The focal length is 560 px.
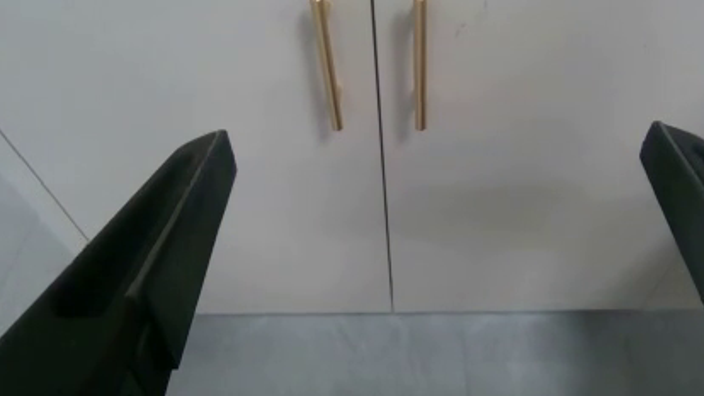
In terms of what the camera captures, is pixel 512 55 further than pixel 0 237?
No

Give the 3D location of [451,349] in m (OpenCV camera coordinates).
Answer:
(0.169, 0.254, 0.941)

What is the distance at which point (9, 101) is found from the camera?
54.2 cm

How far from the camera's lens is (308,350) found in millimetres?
958

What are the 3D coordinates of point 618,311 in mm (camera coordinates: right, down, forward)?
(471, 202, 955)

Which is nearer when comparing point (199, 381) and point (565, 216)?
point (565, 216)

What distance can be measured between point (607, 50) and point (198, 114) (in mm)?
378

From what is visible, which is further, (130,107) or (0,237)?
(0,237)

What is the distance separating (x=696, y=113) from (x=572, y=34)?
0.173 meters

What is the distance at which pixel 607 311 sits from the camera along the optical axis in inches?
37.67

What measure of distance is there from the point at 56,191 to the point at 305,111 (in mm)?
319

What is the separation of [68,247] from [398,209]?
1.425 feet

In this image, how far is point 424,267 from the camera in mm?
755

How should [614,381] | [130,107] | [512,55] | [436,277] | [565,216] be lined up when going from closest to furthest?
[512,55] < [130,107] < [565,216] < [436,277] < [614,381]

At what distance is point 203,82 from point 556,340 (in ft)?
2.399

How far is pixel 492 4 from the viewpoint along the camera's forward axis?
16.65 inches

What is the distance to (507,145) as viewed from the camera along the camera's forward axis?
552mm

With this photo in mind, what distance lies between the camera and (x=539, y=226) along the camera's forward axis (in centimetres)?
66.8

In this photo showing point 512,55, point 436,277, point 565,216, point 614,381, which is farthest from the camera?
point 614,381

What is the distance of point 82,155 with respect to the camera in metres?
0.598

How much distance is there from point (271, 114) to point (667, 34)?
0.358 meters

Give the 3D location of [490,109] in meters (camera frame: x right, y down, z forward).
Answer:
(0.131, -0.084, 0.514)

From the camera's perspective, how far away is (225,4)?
0.438m
